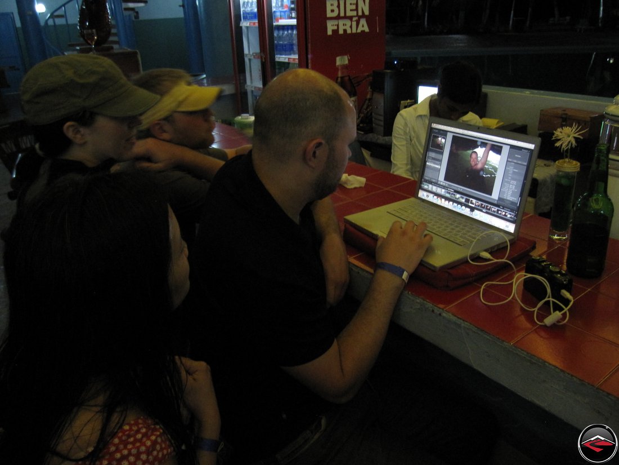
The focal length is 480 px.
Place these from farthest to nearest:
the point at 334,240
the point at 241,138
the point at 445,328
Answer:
the point at 241,138 > the point at 334,240 > the point at 445,328

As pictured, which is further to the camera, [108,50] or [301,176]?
[108,50]

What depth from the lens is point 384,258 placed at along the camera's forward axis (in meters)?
1.30

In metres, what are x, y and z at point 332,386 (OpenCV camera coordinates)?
(0.05, 0.35, 1.10)

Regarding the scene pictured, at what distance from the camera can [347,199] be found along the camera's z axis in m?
1.93

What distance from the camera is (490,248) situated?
1361mm

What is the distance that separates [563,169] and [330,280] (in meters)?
0.81

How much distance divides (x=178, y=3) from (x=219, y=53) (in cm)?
537

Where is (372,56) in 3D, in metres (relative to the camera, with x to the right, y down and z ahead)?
(0.61, -1.70, 4.67)

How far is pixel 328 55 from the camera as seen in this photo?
4.46m

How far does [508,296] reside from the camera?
1226mm

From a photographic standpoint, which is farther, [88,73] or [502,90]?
[502,90]

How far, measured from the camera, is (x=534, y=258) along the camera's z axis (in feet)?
4.01

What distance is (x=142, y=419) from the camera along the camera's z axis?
85 centimetres

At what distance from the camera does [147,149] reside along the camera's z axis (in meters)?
1.81

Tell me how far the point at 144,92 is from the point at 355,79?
3.20 metres

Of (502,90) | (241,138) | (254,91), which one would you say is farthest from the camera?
(254,91)

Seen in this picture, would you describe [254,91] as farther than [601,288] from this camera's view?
Yes

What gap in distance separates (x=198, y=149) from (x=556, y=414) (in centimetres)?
165

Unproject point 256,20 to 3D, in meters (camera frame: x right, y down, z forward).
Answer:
(-0.56, -2.27, 5.18)

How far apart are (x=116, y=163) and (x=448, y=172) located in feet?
3.73

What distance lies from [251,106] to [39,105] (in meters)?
4.45

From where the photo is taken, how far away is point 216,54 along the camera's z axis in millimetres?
6949
